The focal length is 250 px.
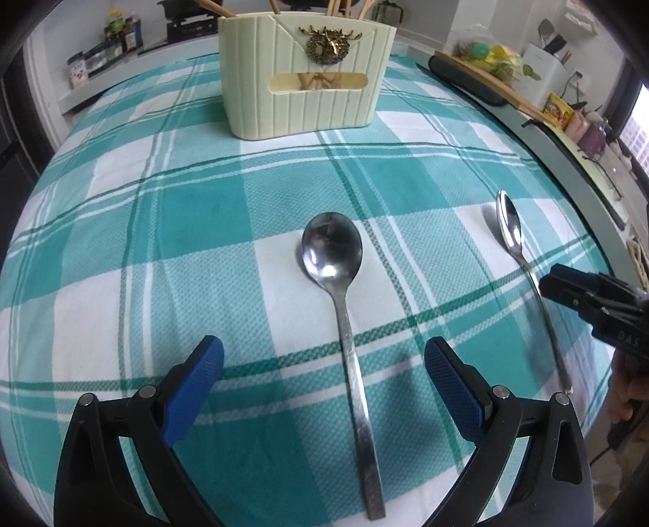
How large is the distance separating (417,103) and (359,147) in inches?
8.28

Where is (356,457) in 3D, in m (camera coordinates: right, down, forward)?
(0.017, 0.096, 0.100)

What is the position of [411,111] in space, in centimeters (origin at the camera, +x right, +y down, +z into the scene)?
(13.0, -22.9, 29.6)

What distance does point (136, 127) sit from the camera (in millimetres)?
223

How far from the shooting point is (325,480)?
9.2 centimetres

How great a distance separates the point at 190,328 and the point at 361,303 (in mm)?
99

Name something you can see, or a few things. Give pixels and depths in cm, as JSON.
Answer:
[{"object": "round-bowled spoon", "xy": [333, 250], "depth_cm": 13.8}, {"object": "cream utensil holder", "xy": [304, 77], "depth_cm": 17.1}, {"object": "teal checked tablecloth", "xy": [182, 211], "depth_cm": 16.2}]

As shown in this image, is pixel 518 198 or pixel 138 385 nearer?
pixel 138 385

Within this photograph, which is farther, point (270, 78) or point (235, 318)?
point (270, 78)

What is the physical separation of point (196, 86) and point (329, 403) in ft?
1.494

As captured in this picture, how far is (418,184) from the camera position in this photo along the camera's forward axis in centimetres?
20.6

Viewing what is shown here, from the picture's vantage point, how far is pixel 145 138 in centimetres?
21.0

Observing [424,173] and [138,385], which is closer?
[138,385]

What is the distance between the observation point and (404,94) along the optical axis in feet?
1.103

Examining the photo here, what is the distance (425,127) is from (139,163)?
343mm

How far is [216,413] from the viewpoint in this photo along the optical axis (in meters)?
0.104

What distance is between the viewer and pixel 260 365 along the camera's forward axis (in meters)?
0.120

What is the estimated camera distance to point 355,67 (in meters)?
0.176
